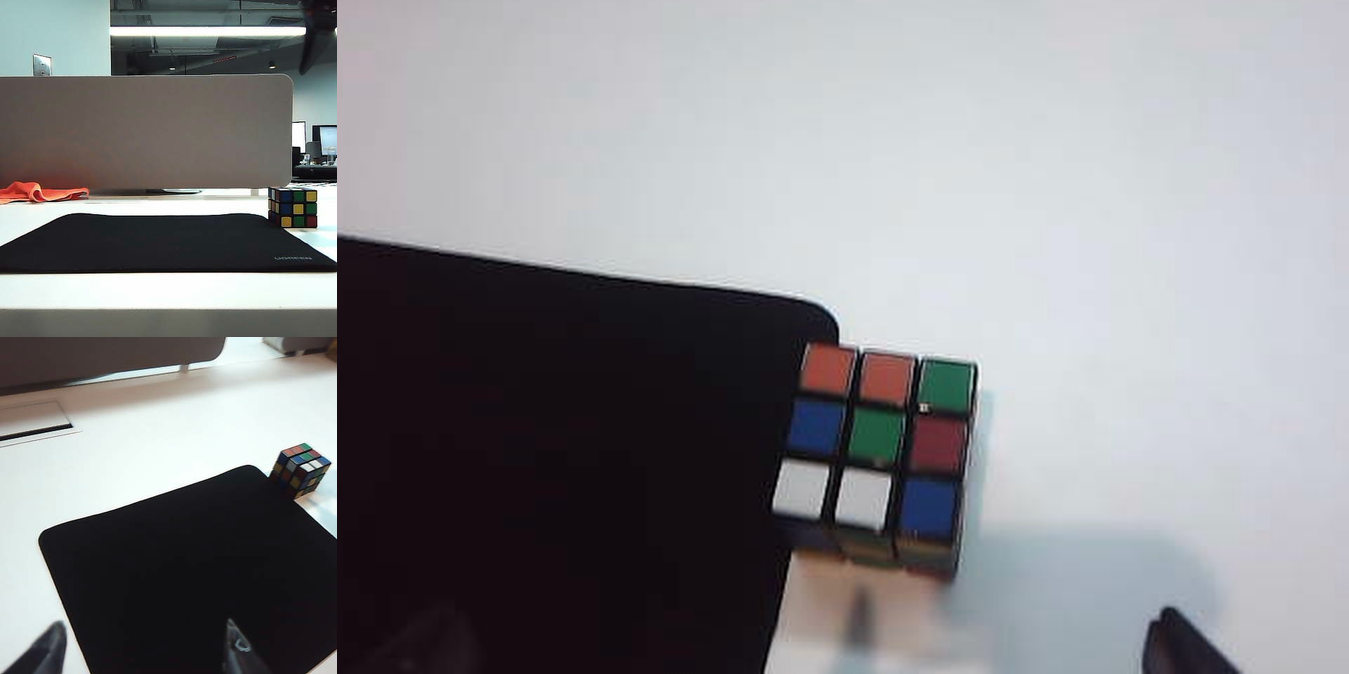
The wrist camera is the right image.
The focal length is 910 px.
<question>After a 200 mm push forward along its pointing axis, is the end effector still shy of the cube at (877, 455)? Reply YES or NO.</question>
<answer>NO.</answer>
